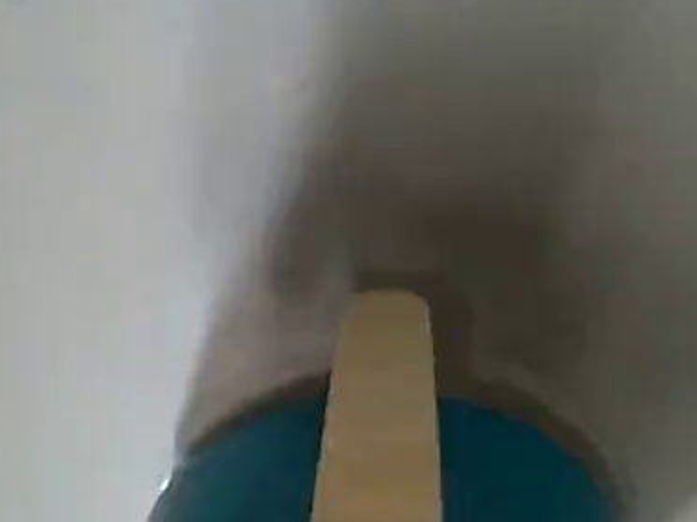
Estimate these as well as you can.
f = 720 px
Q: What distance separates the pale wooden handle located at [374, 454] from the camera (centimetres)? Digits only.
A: 19.7
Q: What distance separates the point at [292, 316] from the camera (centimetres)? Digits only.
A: 29.0
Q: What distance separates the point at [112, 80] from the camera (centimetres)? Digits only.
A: 24.7
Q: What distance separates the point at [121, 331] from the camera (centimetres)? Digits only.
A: 29.9
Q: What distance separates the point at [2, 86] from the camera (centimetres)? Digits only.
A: 25.1
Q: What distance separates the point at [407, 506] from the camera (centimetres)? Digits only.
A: 18.4
